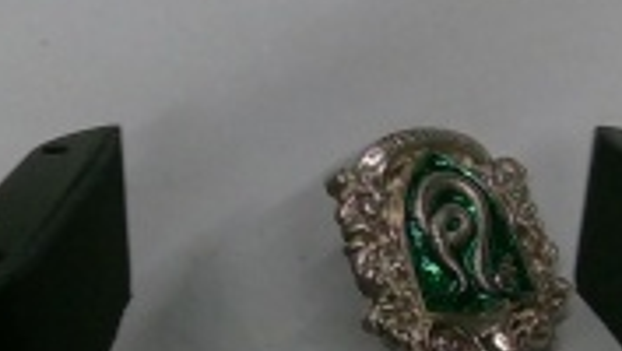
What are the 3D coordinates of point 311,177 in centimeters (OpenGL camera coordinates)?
(0.0, 0.0, -12.3)

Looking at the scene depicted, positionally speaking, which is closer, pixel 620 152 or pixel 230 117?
pixel 620 152

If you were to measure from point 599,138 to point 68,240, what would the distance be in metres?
0.064

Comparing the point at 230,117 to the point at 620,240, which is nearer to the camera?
the point at 620,240

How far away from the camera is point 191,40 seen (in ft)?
0.434

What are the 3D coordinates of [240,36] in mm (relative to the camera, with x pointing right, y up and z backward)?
(-12, 24, -132)

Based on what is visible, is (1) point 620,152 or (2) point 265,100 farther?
(2) point 265,100

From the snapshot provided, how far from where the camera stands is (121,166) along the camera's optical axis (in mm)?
97

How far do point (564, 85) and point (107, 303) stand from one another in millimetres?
81

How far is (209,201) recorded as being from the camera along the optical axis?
12.2cm

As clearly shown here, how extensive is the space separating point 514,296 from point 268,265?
37 mm

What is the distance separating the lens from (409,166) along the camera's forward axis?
115mm

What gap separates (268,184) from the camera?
4.84 inches

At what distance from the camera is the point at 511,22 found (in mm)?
131

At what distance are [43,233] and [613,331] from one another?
0.073 metres

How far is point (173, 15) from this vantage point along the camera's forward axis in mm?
134

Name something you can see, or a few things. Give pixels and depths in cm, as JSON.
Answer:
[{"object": "small crest-shaped badge", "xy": [451, 265], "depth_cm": 11.0}]

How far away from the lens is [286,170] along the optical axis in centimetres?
12.3
